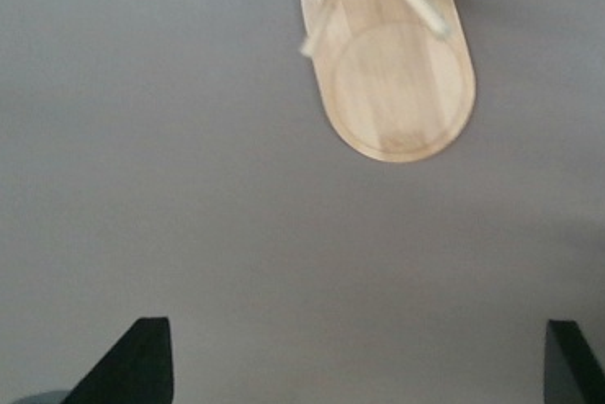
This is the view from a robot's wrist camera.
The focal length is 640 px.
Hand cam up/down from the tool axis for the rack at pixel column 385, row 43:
Up
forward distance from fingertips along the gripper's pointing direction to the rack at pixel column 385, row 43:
0.415 metres
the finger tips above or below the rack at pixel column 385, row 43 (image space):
Below
